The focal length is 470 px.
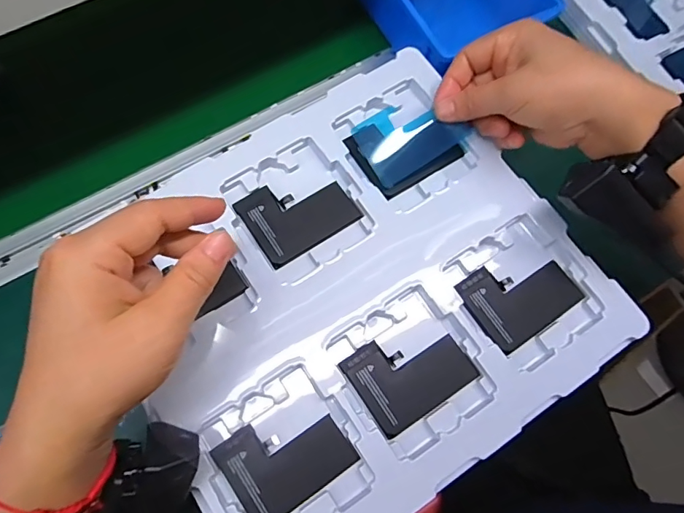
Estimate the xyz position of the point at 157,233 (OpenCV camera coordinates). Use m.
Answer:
(-0.086, -0.011, 0.210)

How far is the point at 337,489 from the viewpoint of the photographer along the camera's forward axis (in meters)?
0.29

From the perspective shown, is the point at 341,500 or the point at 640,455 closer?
the point at 341,500

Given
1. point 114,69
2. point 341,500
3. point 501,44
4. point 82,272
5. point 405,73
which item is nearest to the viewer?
point 82,272

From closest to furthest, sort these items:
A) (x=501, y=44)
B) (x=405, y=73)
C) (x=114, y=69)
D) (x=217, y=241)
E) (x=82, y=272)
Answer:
1. (x=82, y=272)
2. (x=217, y=241)
3. (x=501, y=44)
4. (x=405, y=73)
5. (x=114, y=69)

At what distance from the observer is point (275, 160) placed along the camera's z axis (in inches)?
13.88

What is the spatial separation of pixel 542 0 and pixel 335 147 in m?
0.26

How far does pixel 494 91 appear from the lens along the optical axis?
1.070 ft

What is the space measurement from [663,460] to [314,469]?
0.91m

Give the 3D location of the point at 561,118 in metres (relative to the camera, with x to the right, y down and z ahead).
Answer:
(0.141, -0.089, 0.320)

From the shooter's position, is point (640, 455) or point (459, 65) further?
point (640, 455)

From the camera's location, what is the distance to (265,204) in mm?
344

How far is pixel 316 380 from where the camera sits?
0.995ft

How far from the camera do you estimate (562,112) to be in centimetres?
31.7

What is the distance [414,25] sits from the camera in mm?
440

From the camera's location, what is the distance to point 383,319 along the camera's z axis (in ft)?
1.09

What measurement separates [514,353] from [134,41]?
1.833 ft

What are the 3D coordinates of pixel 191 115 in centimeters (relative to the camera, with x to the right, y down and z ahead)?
(-21.3, -19.6, 64.9)

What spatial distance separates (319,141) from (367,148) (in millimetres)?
40

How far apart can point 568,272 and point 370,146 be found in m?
0.17

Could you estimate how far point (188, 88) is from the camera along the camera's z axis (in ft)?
2.09

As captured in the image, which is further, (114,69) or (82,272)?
(114,69)

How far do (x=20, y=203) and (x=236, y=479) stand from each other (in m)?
0.40
